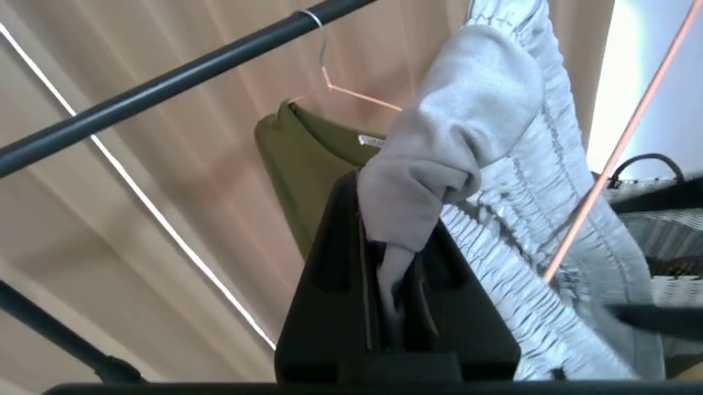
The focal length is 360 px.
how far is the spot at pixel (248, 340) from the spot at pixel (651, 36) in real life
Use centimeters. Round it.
Approximately 142 cm
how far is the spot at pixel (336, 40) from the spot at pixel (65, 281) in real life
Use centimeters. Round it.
Approximately 68 cm
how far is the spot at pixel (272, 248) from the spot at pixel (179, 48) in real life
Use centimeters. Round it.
Approximately 48 cm
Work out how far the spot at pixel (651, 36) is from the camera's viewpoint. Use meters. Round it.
Approximately 1.01 m
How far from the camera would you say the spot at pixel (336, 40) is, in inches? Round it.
Approximately 27 in
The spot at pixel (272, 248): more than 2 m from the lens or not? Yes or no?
No
